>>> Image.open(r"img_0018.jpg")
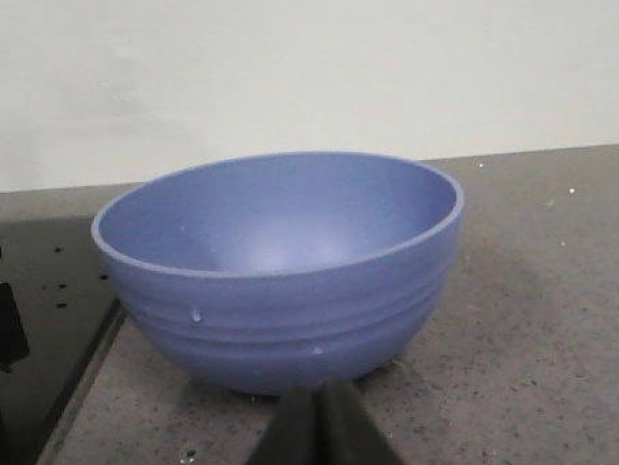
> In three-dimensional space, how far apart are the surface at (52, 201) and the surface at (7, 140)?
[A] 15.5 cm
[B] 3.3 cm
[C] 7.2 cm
C
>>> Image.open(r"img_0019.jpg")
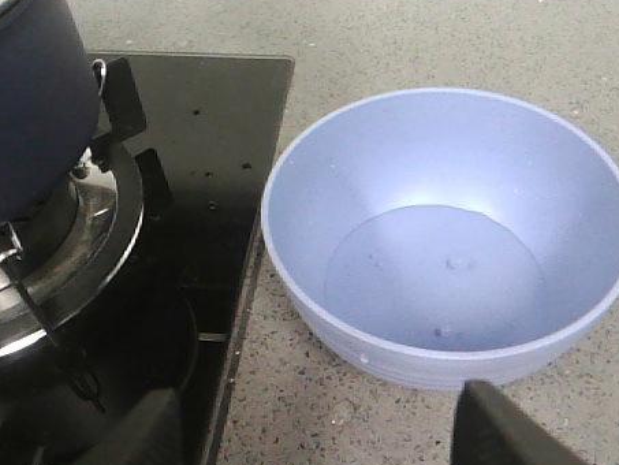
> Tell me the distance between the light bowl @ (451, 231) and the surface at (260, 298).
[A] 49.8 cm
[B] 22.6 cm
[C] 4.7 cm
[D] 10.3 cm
D
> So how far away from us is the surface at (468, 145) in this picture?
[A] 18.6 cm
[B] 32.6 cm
B
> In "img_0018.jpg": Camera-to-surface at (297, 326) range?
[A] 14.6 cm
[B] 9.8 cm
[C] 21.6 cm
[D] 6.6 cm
C
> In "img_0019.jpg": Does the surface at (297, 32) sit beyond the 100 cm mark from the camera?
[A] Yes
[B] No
B
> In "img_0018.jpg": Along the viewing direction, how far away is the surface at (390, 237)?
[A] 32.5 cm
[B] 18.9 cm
A
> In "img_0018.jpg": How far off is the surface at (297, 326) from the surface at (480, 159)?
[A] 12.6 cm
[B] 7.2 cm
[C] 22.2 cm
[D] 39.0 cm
D
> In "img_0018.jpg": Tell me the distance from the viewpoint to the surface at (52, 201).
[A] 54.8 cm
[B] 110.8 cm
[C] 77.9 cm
A
